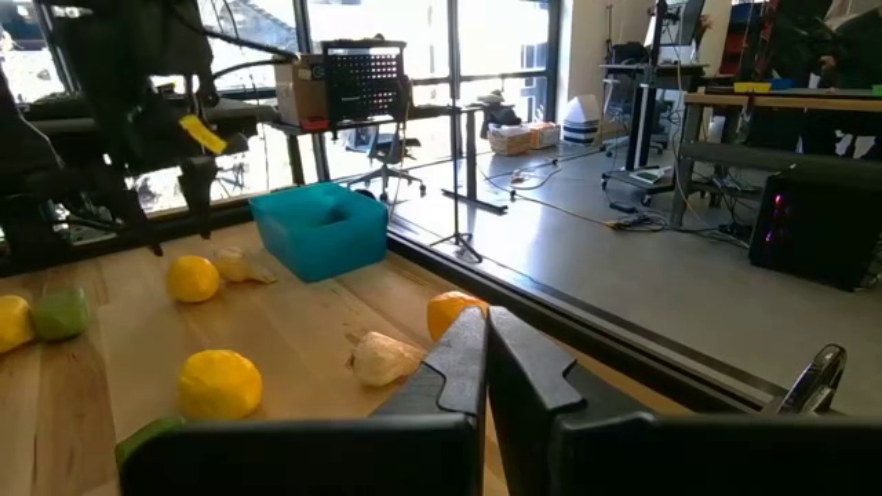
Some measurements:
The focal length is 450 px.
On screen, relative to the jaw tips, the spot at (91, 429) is lower.
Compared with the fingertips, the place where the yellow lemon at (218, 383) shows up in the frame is lower.
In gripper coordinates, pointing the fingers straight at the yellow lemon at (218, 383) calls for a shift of 16.7cm to the left and 13.5cm down.
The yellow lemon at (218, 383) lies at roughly 29.9cm from the camera.
